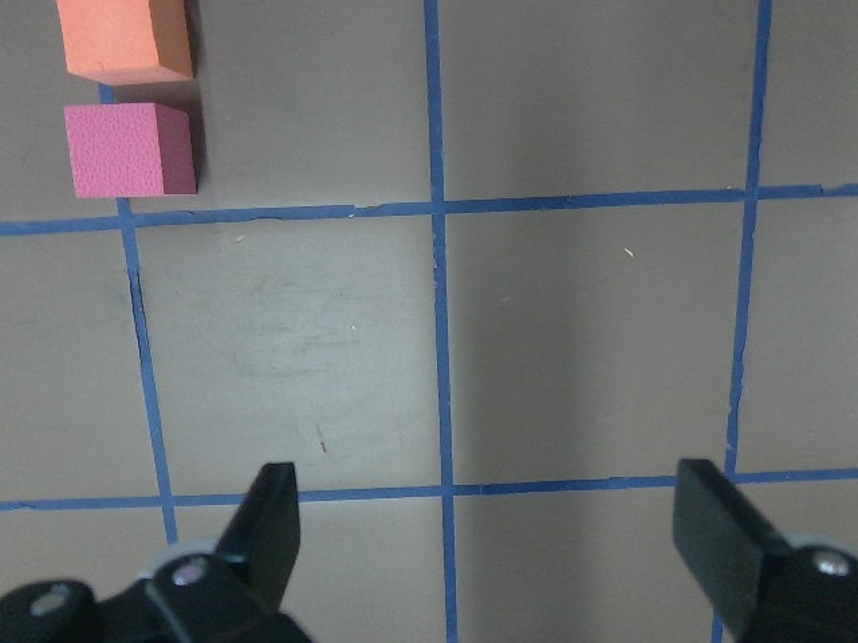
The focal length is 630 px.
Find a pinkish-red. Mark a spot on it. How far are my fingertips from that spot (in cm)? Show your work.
Where the fingertips would meet: at (485, 471), depth ~ 15.9 cm
Pinkish-red: at (129, 149), depth ~ 41.4 cm
Forward = object depth - fingertip depth = 41.4 - 15.9 = 25.5 cm
Right of the fingertips ~ -21.7 cm
Down from the fingertips ~ -15.1 cm
Total distance = sqrt(forward**2 + right**2 + down**2) = sqrt(25.5**2 + (-21.7)**2 + (-15.1)**2) = 36.7 cm
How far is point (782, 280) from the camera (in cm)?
49.5
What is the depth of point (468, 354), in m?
0.51
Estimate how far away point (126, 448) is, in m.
0.52
